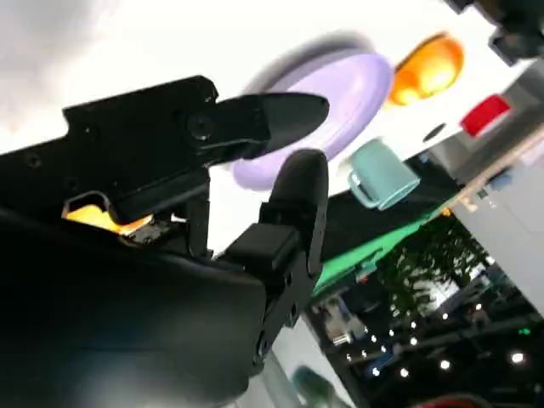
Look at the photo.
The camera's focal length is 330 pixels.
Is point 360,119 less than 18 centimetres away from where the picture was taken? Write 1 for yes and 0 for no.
0

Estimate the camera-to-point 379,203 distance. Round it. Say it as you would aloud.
Fifty-three centimetres

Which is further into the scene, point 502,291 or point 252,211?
Point 502,291

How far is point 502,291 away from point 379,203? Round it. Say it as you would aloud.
Four hundred forty centimetres

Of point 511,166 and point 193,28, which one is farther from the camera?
Point 511,166

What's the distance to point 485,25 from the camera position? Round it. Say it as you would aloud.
Forty-one centimetres

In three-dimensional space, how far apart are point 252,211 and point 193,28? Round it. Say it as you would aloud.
Thirty-four centimetres

